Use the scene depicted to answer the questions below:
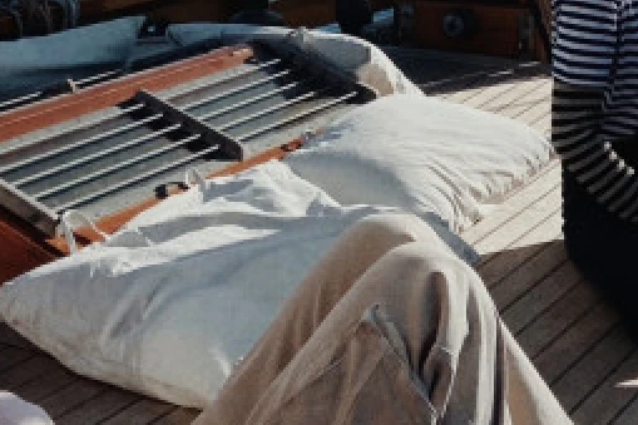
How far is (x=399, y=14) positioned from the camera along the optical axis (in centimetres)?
609

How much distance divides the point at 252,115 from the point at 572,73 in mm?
1303

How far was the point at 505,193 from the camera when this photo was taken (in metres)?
3.78

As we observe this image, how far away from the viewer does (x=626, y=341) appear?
9.56ft

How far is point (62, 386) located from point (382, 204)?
0.89 metres

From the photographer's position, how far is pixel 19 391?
2.78 m

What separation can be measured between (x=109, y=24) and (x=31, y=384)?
6.05 ft

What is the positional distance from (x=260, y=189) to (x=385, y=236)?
61.7 inches

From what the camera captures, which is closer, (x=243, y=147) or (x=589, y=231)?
(x=589, y=231)

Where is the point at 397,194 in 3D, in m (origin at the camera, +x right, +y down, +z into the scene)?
(0.17, -0.04, 3.39)

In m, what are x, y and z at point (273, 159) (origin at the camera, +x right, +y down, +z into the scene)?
(-0.11, -0.13, 3.70)

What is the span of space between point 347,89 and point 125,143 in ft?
2.98

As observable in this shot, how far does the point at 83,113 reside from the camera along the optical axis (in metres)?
3.63

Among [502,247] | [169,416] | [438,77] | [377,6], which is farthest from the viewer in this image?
[377,6]

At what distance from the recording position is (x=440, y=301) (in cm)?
149

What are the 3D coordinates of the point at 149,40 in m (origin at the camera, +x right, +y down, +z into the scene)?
(-0.49, -0.50, 4.49)

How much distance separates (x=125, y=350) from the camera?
270 centimetres

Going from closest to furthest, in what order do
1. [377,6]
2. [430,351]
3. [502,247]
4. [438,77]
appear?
[430,351] < [502,247] < [438,77] < [377,6]

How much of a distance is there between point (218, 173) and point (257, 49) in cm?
89

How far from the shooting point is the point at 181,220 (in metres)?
3.10

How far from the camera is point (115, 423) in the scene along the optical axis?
2.63 meters

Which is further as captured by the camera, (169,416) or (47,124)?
(47,124)

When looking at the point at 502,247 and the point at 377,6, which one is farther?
the point at 377,6
